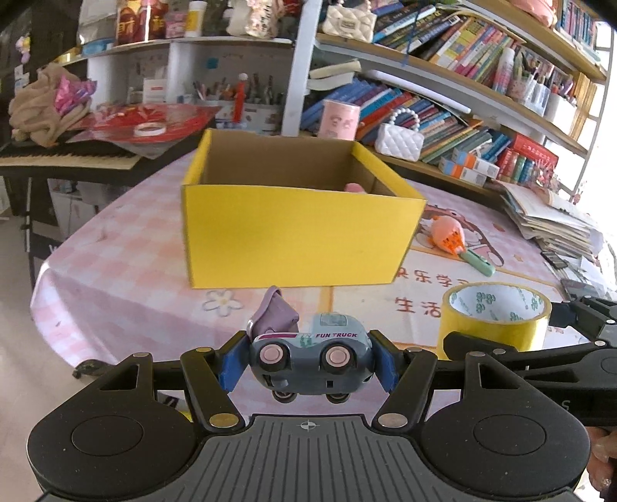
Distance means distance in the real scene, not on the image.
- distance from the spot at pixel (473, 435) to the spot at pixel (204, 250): 25.3 cm
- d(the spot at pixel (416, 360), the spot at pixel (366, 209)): 19.7 cm
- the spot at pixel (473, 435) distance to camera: 4.9 cm
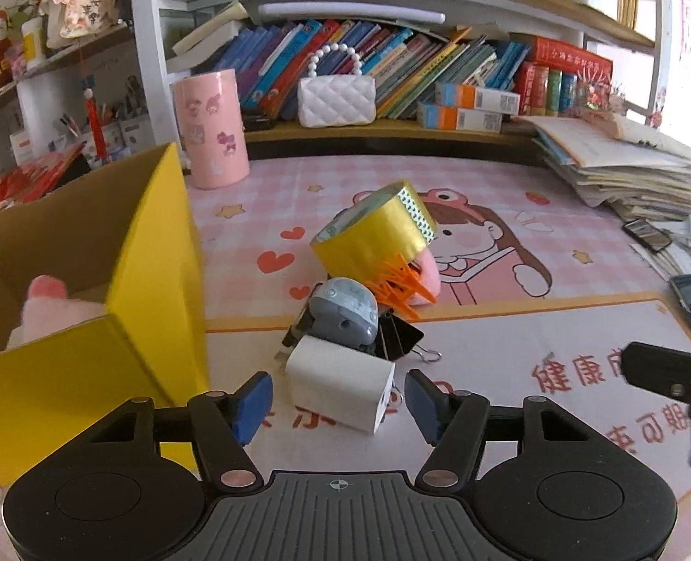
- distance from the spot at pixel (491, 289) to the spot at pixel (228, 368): 21.4 cm
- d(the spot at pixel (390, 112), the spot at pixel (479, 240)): 34.6 cm
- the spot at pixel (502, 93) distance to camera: 48.1 cm
